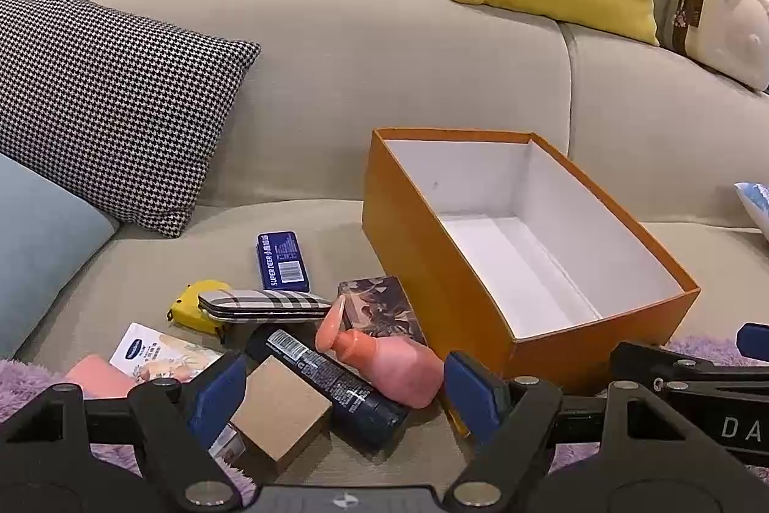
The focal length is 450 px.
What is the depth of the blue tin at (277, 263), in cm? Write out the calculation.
True size ≈ 4.2 cm
Opposite edges: (259, 267), (302, 259)
Size in the image = √((302 − 259)² + (267 − 259)²) = 44 px
Depth = focal length × true size ÷ size in the image = 450 × 4.2 ÷ 44 = 43.0 cm
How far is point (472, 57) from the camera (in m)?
0.55
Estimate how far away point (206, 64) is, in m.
0.45
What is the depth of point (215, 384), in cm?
10.7
